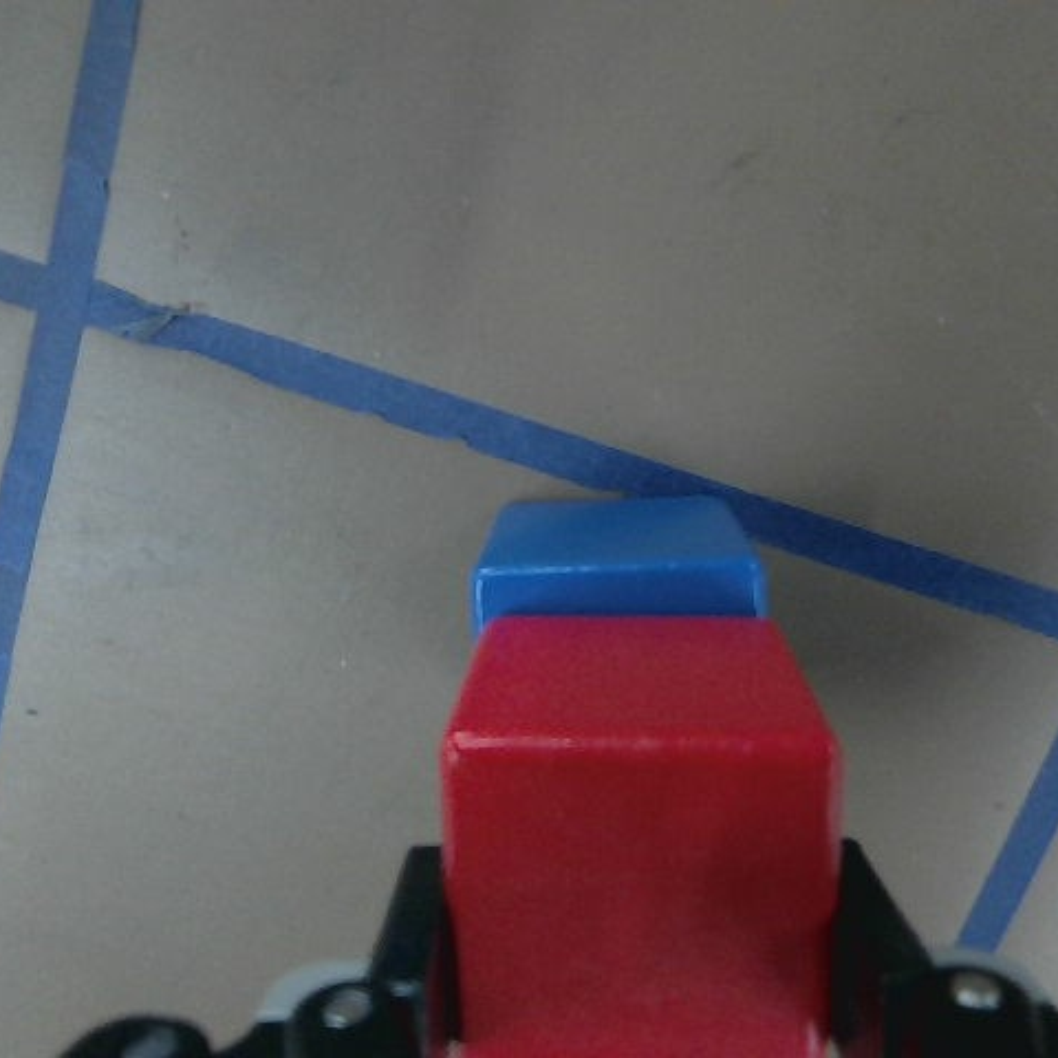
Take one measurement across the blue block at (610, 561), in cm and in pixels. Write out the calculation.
True size: about 4.9 cm
Edge pixels: (472, 572), (756, 550)
Apparent size = sqrt((756 - 472)^2 + (572 - 550)^2) = 285 px
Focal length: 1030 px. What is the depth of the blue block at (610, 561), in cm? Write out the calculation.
Distance from the camera = focal length * true size / apparent size = 1030 * 4.9 / 285 = 17.7 cm
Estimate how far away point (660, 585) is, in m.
0.17
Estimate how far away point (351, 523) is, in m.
0.22
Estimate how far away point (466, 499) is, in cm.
22.0
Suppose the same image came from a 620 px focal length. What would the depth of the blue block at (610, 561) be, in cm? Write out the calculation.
Distance from the camera = focal length * true size / apparent size = 620 * 4.9 / 285 = 10.7 cm
